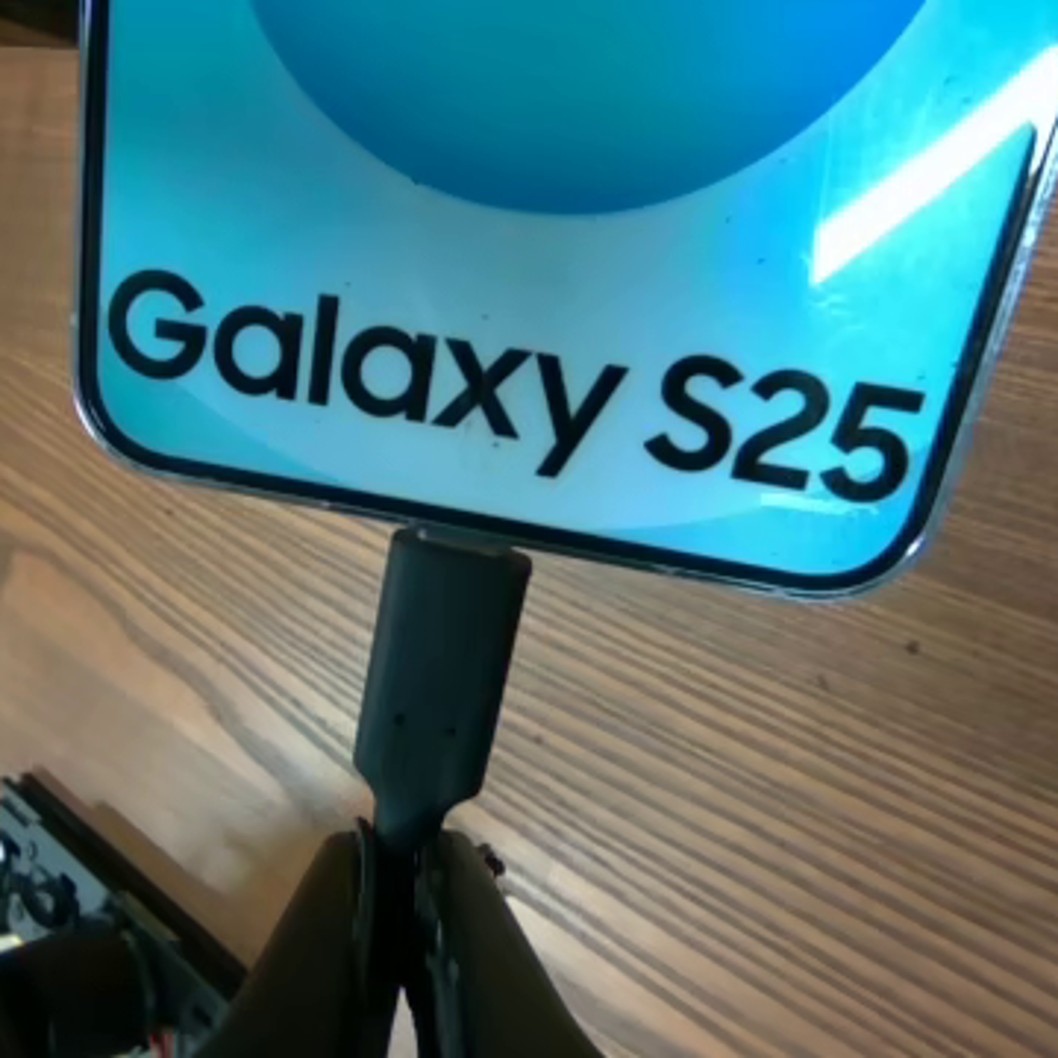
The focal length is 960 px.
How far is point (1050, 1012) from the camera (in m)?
0.26
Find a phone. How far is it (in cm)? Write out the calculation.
Position in the image: (556, 265)
Opposite edges: (80, 298), (1012, 298)
Apparent size = 1012 − 80 = 932 px
Real size ≈ 6.9 cm
Depth = focal length × real size / apparent size = 960 × 6.9 / 932 = 7.1 cm
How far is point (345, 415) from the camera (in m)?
0.08
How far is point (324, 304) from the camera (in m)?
0.07
